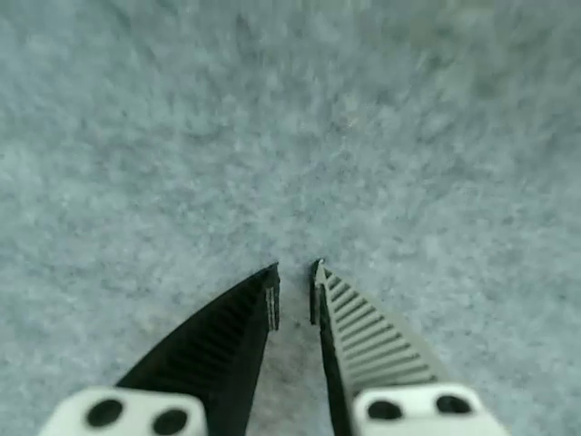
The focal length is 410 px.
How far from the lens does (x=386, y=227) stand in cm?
11.6

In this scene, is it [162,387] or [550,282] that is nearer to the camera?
[162,387]

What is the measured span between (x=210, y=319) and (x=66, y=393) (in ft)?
0.234

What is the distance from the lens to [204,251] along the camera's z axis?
0.391ft

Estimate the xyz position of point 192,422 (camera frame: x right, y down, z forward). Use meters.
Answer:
(-0.016, 0.035, 0.070)

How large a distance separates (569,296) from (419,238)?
49 mm

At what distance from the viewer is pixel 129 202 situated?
0.115m

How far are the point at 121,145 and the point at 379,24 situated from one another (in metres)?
0.073

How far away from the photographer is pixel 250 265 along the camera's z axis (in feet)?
0.395

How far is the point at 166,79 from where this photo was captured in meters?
0.105

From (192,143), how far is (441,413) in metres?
0.084

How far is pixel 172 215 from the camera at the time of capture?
116 millimetres

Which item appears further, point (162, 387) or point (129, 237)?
point (129, 237)

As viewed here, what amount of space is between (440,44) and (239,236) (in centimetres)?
7.2

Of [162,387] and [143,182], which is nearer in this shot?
[162,387]

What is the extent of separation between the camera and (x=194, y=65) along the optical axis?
10.4 centimetres

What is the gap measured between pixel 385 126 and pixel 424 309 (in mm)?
56

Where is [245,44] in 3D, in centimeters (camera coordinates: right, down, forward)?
(-1.0, -4.2, 10.2)

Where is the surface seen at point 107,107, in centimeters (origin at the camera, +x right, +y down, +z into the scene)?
(-4.7, -2.8, 10.7)

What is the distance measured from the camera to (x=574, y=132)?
0.350ft

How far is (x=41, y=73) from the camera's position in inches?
4.11
